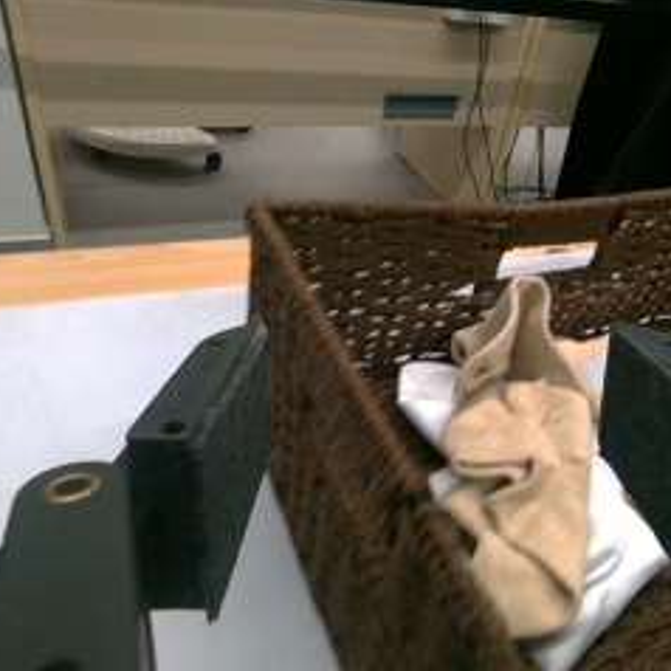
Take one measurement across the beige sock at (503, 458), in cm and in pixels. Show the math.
True size ≈ 6.5 cm
Edge pixels: (446, 458), (590, 458)
Apparent size = 590 − 446 = 144 px
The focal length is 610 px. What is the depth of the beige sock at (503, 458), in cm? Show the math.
Depth = focal length × true size / apparent size = 610 × 6.5 / 144 = 27.5 cm
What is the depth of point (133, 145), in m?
1.800
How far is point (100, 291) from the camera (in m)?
0.431
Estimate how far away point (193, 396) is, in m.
0.078
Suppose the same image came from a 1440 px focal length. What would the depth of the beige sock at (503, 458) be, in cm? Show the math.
Depth = focal length × true size / apparent size = 1440 × 6.5 / 144 = 65.0 cm
